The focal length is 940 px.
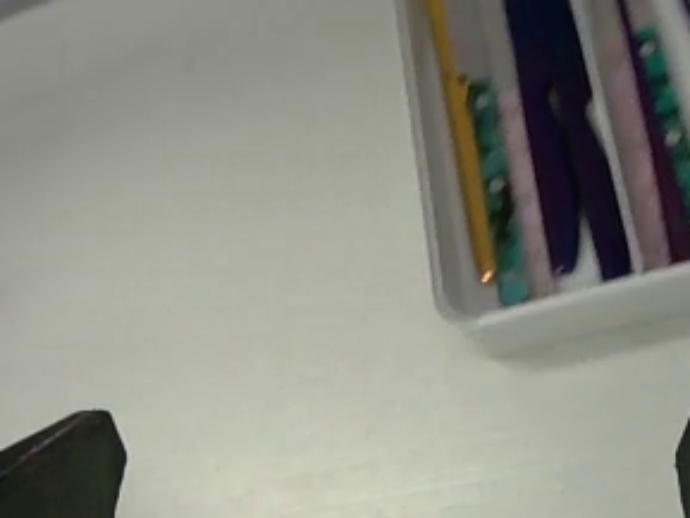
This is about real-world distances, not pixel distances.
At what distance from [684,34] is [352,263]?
0.185 metres

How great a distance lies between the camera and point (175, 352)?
47.6cm

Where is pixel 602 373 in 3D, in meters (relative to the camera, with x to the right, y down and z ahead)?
(0.107, 0.047, 0.383)

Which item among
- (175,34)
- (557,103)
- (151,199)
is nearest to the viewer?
(557,103)

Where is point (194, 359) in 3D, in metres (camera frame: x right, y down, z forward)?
(-0.074, 0.050, 0.470)

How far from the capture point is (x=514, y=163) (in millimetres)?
424

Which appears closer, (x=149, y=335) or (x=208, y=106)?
(x=149, y=335)

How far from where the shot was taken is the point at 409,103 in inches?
16.80

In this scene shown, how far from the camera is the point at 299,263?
1.528 ft

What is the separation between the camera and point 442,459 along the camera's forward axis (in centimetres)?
39.8

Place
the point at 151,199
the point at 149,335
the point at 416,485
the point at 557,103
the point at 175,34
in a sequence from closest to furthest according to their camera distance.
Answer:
the point at 416,485 → the point at 557,103 → the point at 149,335 → the point at 151,199 → the point at 175,34

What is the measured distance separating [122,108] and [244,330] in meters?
0.173

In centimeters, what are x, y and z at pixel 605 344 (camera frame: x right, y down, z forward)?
(10.9, 3.6, 38.7)

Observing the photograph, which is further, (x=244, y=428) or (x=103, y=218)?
(x=103, y=218)

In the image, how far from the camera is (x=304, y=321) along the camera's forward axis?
0.452 meters

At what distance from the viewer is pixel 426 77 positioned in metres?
0.444

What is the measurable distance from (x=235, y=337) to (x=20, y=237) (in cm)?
16.7

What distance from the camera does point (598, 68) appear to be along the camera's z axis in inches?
16.59

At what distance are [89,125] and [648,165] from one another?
1.072 ft

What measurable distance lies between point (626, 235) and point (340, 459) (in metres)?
0.158

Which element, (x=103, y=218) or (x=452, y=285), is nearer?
(x=452, y=285)

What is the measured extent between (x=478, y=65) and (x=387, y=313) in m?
0.127

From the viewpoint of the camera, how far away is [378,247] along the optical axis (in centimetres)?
45.1
